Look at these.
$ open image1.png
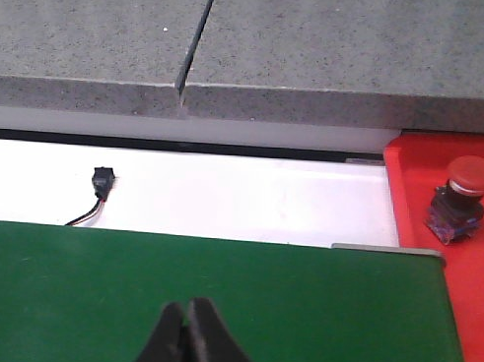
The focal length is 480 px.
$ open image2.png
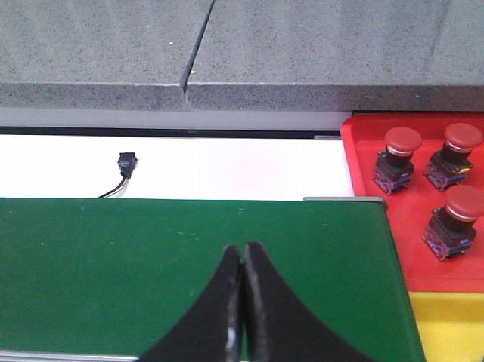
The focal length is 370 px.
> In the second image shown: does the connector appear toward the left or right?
left
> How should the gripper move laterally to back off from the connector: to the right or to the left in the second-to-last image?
right
